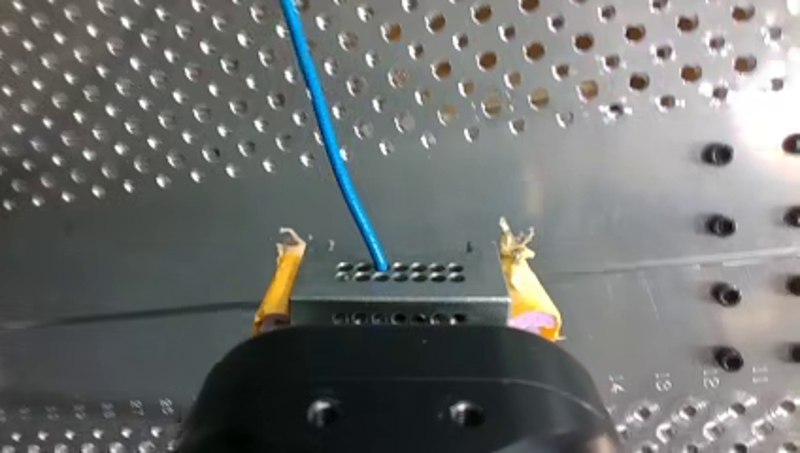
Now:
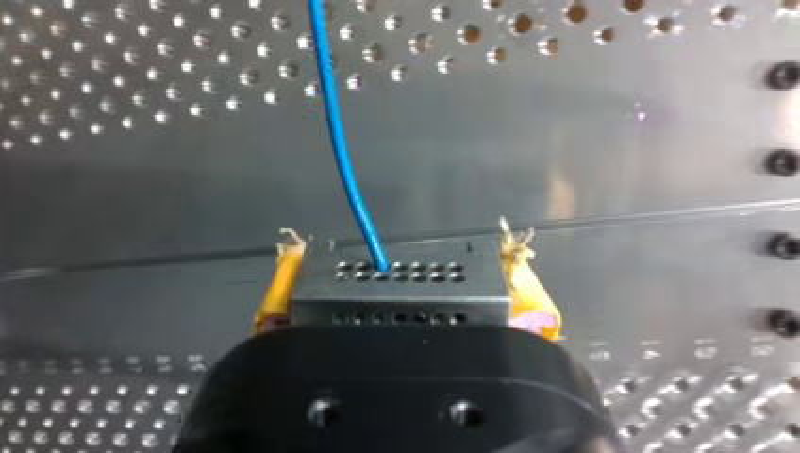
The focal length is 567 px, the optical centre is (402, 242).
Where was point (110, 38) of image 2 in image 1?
[111, 110]
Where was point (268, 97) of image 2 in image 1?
[266, 166]
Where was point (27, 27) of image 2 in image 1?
[27, 98]
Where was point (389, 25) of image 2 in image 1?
[377, 103]
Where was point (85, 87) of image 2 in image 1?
[86, 153]
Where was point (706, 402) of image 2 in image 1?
[665, 428]
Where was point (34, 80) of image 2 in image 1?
[35, 146]
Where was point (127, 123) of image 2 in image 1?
[128, 187]
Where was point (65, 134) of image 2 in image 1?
[66, 197]
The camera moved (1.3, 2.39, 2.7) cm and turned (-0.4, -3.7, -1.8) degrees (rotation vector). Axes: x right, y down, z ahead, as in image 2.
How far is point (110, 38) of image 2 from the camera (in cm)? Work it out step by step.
Same point in image 1: (111, 110)
Lens distortion: small
Corrected for the turn = (111, 110) rotated by (0.4, 3.7, 1.8) degrees = (160, 102)
Disparity in y = 102 - 38 = 64 px
Pixels from centre = 102 - 242 = -140 px
Depth = (focal length * move down - pixels from centre * move ahead) / disparity = (567 * 2.39 - (-140) * 2.7) / 64 = (1355.13 - (-378)) / 64 = 1733.13 / 64 = 27.1 cm
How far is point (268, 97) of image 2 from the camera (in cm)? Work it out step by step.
Same point in image 1: (266, 166)
Lens distortion: small
Corrected for the turn = (266, 166) rotated by (0.4, 3.7, 1.8) degrees = (307, 159)
Disparity in y = 159 - 97 = 62 px
Pixels from centre = 159 - 242 = -83 px
Depth = (focal length * move down - pixels from centre * move ahead) / disparity = (567 * 2.39 - (-83) * 2.7) / 62 = (1355.13 - (-224.1)) / 62 = 1579.23 / 62 = 25.5 cm
